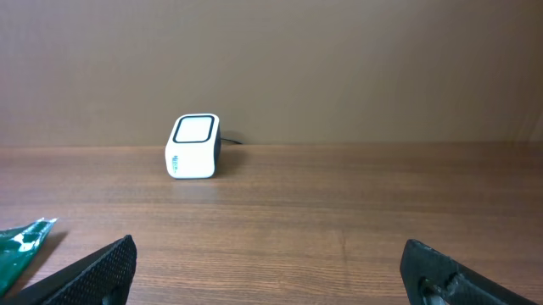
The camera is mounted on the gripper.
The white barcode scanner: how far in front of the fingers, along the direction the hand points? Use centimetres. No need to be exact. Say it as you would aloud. thirty-eight centimetres
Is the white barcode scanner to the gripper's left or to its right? left
